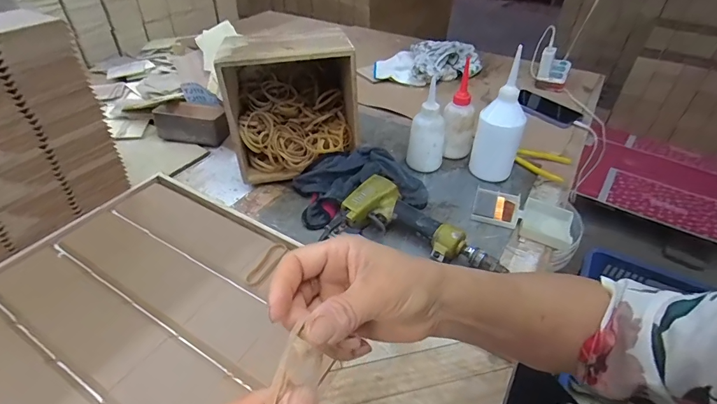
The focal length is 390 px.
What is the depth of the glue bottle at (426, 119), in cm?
66.4
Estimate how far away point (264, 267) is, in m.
0.51
